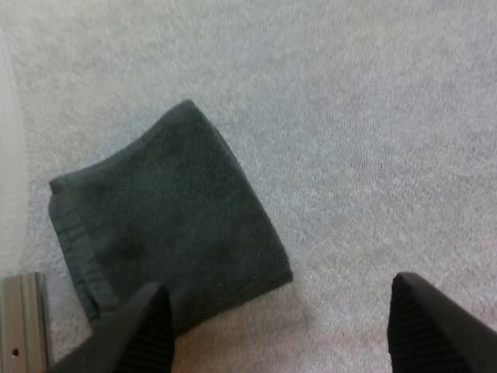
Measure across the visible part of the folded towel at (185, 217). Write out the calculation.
Actual size ≈ 14.8 cm
Opposite edges: (70, 274), (250, 185)
Apparent size = √((250 − 70)² + (274 − 185)²) = 201 px
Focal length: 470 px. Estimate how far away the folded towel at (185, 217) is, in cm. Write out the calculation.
Depth = focal length × actual size / apparent size = 470 × 14.8 / 201 = 34.6 cm
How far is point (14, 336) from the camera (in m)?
0.368
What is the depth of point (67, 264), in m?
0.354
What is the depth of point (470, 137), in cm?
39.5
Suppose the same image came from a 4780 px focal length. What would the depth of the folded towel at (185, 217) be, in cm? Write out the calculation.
Depth = focal length × actual size / apparent size = 4780 × 14.8 / 201 = 352.0 cm
